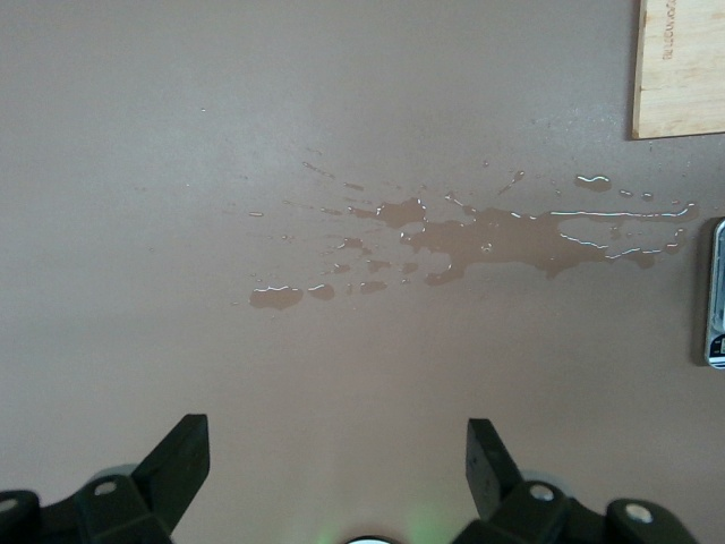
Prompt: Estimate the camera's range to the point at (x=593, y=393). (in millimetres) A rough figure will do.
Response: 618 millimeters

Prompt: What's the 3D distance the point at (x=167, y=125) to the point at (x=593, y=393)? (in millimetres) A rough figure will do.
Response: 680 millimeters

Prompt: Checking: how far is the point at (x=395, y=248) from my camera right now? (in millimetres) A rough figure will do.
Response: 580 millimeters

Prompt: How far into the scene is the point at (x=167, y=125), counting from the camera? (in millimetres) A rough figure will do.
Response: 555 millimeters

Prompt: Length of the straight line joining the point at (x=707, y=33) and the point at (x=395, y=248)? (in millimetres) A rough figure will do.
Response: 427 millimeters

